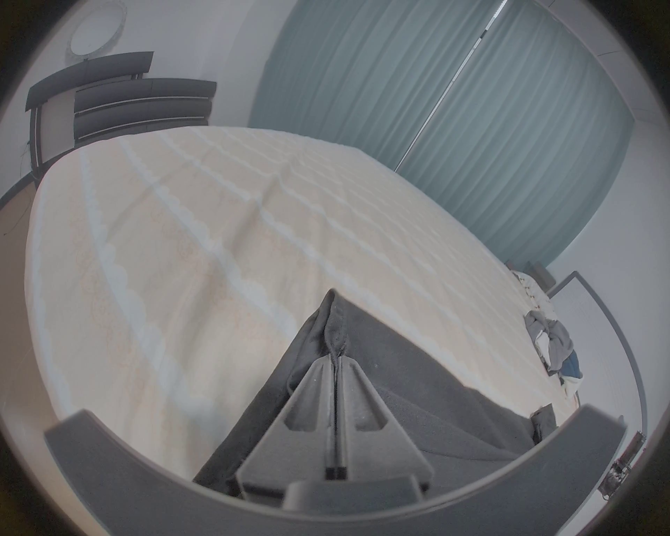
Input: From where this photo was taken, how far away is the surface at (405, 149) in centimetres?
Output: 128.3 centimetres
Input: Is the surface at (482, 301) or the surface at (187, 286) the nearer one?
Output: The surface at (187, 286)
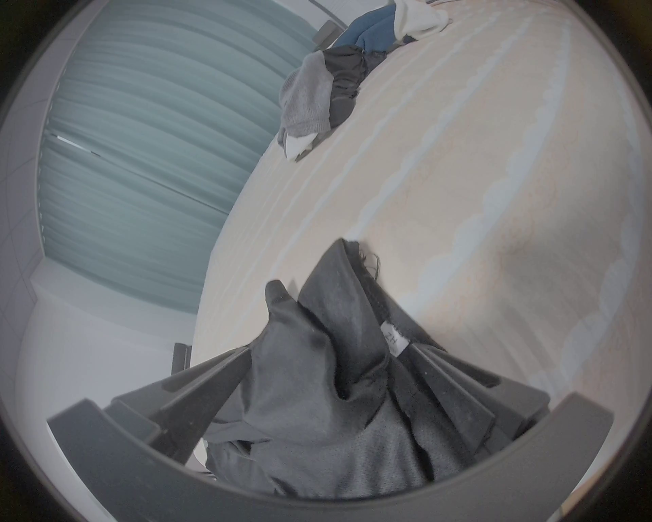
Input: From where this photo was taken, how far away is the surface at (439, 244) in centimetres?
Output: 9.2 centimetres
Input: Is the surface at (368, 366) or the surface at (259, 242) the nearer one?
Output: The surface at (368, 366)
